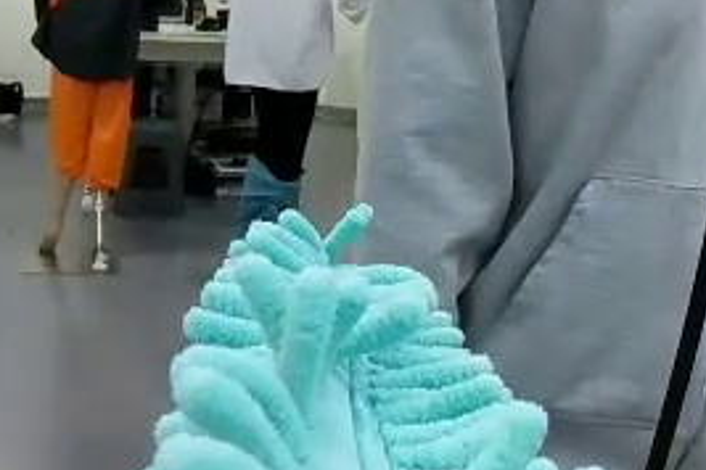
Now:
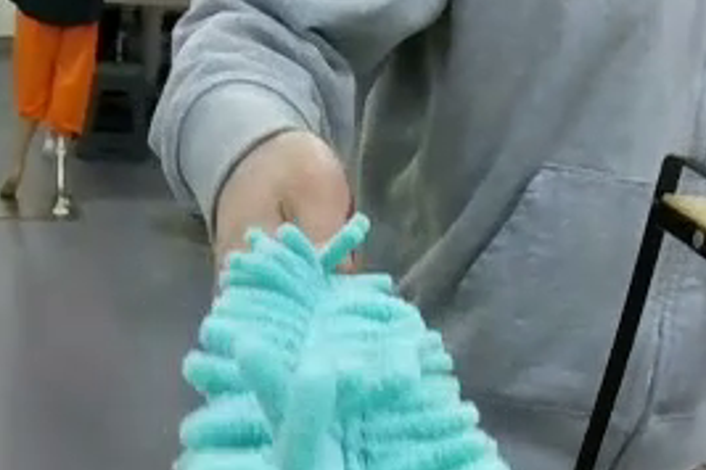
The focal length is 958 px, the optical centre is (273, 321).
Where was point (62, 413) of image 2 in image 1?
[106, 464]
